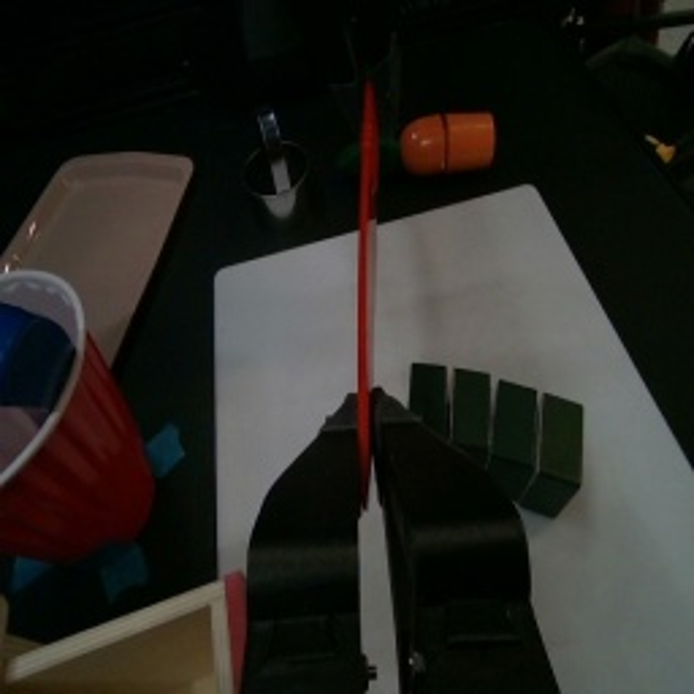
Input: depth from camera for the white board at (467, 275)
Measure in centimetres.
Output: Approx. 32.9 cm
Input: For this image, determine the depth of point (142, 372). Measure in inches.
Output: Approx. 12.8 in
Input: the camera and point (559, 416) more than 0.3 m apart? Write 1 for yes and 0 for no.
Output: 0
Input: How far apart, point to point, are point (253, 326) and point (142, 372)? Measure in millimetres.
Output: Approx. 91 mm
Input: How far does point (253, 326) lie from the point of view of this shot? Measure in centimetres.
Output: Approx. 32.8 cm
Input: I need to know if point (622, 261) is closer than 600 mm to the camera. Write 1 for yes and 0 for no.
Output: 1
